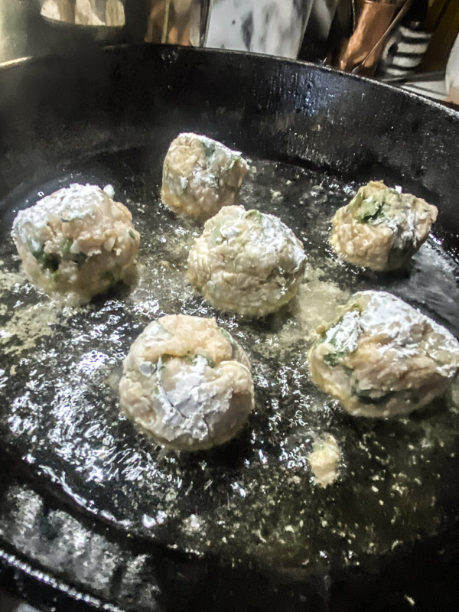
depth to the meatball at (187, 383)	9 in
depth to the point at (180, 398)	9 in
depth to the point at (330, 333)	10 in
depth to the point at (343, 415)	10 in
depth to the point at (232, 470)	9 in
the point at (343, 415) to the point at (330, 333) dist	1 in
